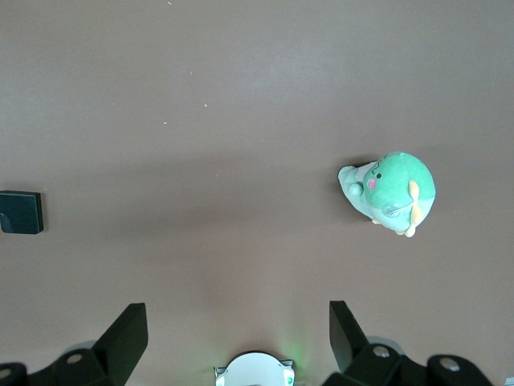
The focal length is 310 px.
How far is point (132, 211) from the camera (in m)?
0.626
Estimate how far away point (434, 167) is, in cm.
62.6
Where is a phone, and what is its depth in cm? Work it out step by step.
Pixel: (20, 212)
Edges: (21, 191), (21, 233)
Apparent span = 233 - 191 = 42 px
True span ≈ 8.5 cm
Depth = focal length × true span / apparent span = 310 × 8.5 / 42 = 62.7 cm
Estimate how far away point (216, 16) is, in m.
0.536
